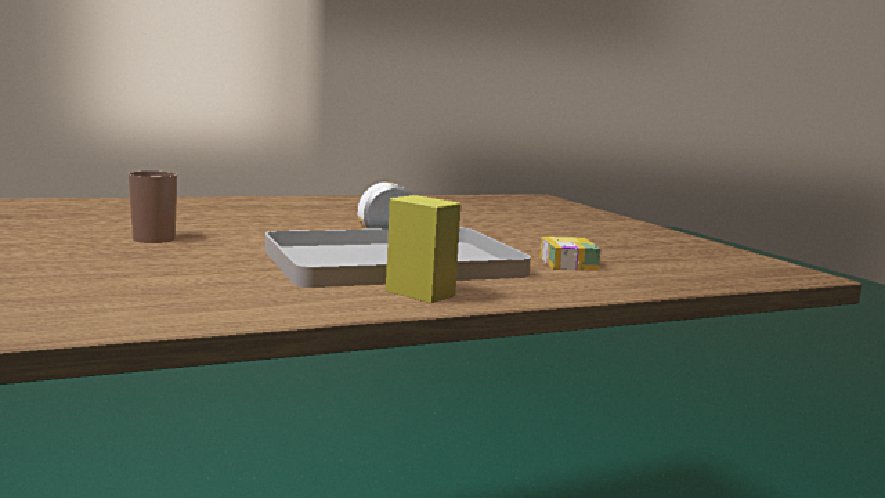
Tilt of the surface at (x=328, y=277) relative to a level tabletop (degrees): 90
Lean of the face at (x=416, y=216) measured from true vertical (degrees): 0
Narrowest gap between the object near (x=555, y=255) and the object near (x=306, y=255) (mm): 47
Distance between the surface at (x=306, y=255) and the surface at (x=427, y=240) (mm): 251
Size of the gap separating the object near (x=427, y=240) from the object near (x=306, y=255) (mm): 8
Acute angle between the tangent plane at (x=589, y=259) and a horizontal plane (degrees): 90
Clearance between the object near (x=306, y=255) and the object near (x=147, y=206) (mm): 133
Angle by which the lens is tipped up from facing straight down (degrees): 78
